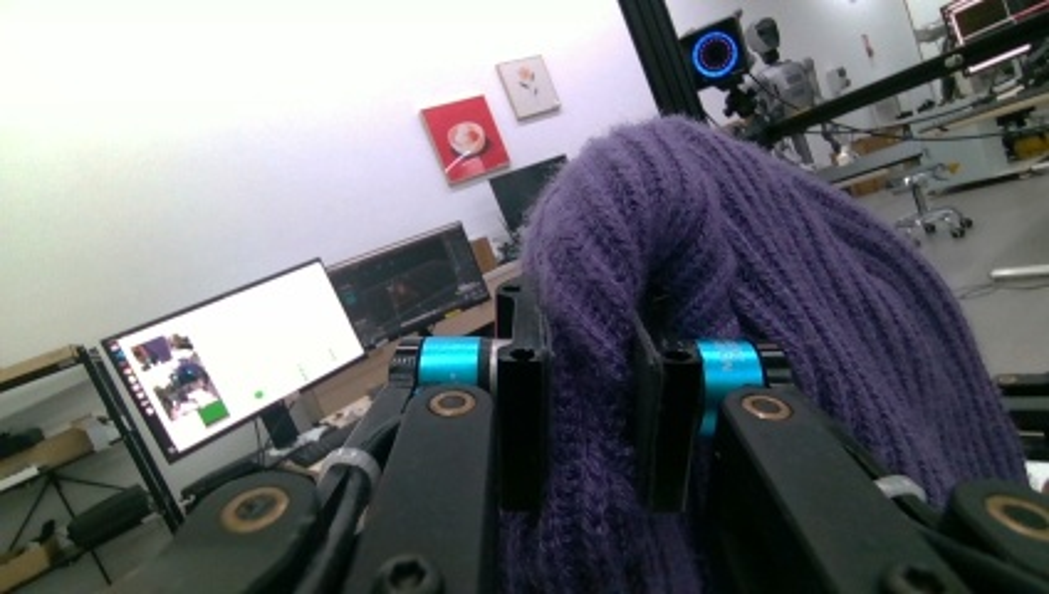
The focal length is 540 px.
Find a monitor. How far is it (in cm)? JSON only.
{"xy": [214, 365], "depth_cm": 149.6}
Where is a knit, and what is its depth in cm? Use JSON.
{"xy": [671, 211], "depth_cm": 9.3}
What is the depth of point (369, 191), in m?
3.132
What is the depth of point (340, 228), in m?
3.036
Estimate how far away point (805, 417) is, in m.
0.070
